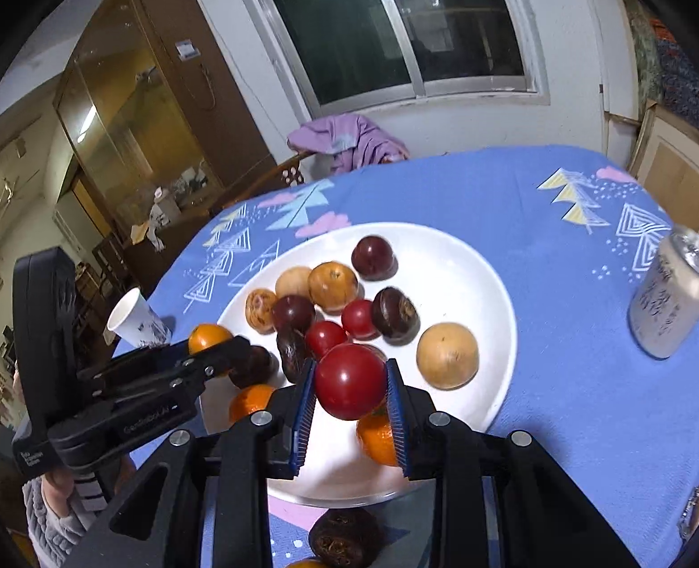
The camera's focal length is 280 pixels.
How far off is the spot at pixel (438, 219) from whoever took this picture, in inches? 12.1 in
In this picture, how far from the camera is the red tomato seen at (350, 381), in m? 0.099 m
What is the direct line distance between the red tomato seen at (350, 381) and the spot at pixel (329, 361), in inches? 0.5 in
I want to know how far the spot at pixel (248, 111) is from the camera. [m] 1.135 m
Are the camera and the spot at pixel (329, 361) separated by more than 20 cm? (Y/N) N
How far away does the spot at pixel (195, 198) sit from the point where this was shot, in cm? 117.8 cm
